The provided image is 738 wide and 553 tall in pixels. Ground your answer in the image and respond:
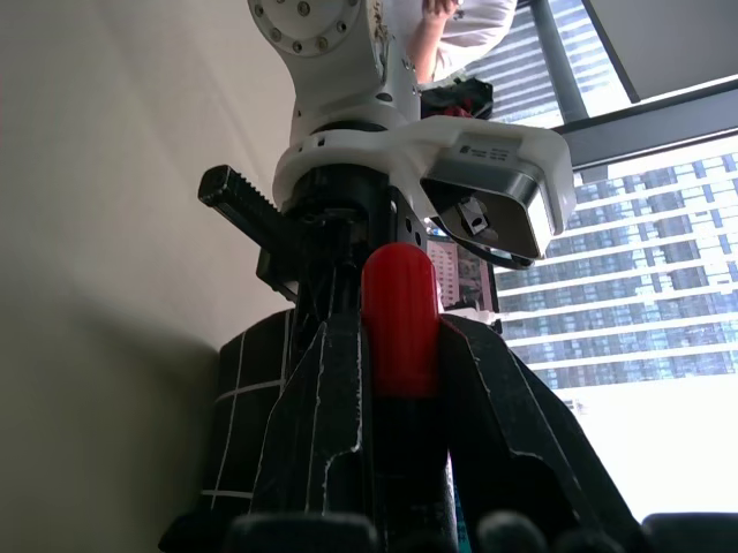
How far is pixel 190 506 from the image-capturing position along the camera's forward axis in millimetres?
200

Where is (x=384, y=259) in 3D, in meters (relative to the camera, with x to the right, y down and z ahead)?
(0.004, -0.004, 0.098)

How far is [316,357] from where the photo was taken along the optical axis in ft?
0.251

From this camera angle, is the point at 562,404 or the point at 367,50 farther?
the point at 367,50

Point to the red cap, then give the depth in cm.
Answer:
(397,311), 9.0 cm

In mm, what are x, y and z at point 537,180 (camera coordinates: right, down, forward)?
(52, -29, 136)

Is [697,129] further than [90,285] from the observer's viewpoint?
Yes

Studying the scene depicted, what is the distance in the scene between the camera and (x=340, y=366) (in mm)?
73

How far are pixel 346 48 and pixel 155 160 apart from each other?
11.2cm

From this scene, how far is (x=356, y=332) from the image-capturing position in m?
0.085

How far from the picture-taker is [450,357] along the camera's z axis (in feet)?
0.274

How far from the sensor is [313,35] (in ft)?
0.589

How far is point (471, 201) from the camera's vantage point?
153mm

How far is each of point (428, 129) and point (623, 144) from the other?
103.7cm

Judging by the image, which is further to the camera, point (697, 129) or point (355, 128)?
point (697, 129)

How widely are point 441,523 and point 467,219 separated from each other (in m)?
0.111

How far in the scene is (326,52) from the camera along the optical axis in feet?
0.599

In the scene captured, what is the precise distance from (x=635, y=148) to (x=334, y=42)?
1.042 metres
